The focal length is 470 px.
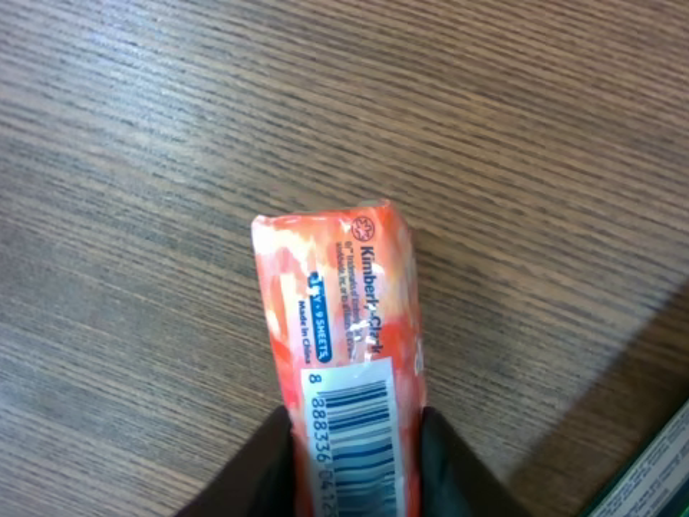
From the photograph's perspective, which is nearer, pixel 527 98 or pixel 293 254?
pixel 293 254

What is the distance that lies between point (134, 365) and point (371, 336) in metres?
0.094

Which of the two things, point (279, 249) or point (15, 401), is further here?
point (15, 401)

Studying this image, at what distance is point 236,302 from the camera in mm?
136

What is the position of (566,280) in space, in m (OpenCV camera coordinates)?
(0.061, 0.006, 0.126)

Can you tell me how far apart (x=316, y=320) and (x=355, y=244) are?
0.014m

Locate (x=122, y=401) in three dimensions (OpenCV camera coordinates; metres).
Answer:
(-0.067, 0.043, 0.143)

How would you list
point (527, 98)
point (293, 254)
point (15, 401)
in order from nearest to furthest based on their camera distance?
1. point (293, 254)
2. point (527, 98)
3. point (15, 401)

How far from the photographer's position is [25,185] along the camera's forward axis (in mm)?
141

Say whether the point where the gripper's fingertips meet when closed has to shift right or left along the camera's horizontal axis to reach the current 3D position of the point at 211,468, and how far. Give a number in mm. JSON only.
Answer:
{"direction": "left", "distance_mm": 42}

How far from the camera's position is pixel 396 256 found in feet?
0.264

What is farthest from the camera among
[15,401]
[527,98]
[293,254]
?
[15,401]

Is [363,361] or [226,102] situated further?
[226,102]

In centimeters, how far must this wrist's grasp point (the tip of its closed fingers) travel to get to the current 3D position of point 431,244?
5.6

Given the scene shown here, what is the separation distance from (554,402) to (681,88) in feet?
0.298

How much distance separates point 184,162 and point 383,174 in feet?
0.188

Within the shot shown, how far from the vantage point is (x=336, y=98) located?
12.9 centimetres

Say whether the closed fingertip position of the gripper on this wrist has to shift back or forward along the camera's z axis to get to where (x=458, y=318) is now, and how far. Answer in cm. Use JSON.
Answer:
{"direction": "forward", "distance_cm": 3.5}

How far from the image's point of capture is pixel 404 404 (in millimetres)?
81

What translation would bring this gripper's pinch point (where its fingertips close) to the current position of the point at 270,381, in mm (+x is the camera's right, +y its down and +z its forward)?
(-24, 1, 42)

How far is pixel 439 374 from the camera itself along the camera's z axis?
0.131 metres

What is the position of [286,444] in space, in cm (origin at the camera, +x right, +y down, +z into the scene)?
(-1.0, 3.1, 7.8)

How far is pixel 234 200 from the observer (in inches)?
5.28

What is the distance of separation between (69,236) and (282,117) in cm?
7.3

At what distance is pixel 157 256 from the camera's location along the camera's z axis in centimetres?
13.8

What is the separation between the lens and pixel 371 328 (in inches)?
3.12

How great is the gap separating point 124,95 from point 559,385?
149 millimetres
